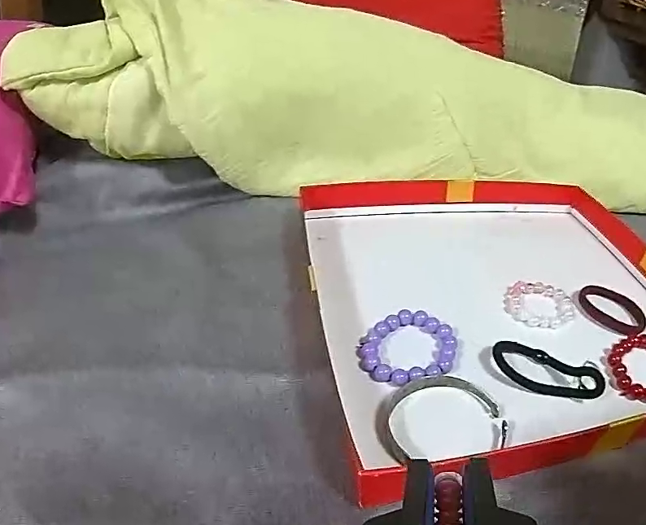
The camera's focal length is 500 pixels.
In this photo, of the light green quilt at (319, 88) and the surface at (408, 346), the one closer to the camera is the surface at (408, 346).
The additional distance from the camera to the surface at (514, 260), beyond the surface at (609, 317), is 3 inches.
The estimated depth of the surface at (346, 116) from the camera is 17 inches.
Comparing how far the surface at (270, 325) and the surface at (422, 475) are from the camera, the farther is the surface at (270, 325).
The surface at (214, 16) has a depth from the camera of 17 inches.
